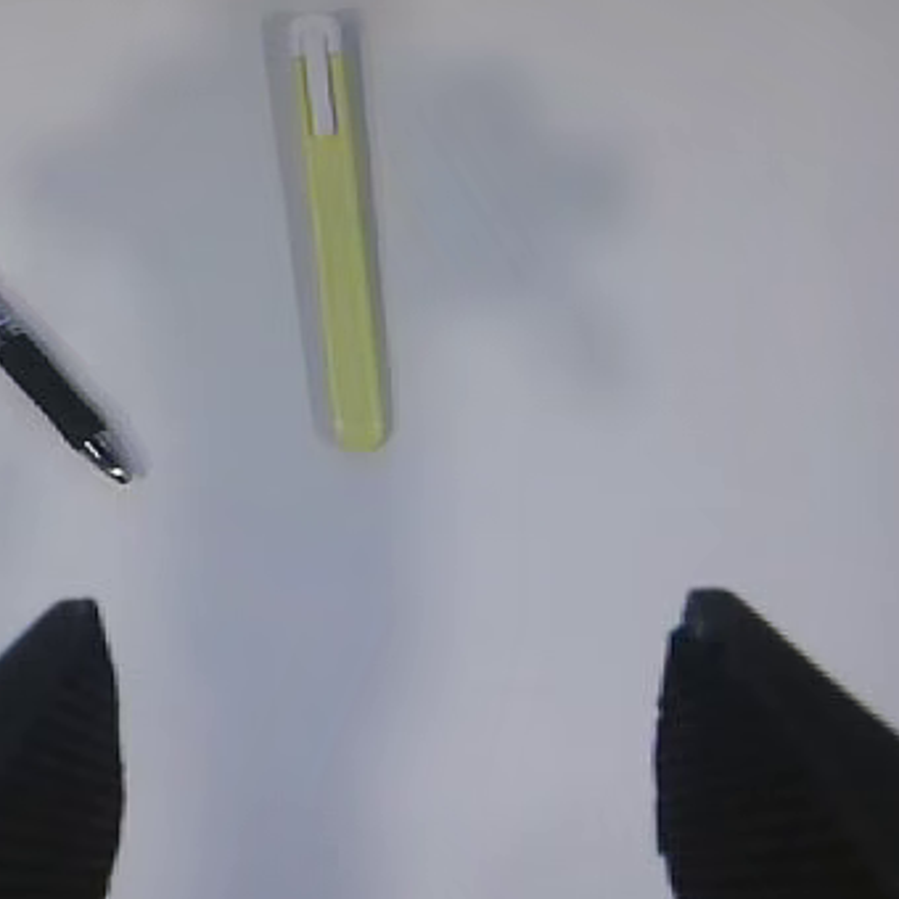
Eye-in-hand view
The distance from the camera to the yellow-green pen at 337,186 comes out to 0.375 metres.
Relative to the jaws, the side-to-side position of the yellow-green pen at 337,186 is 0.007 metres to the left.
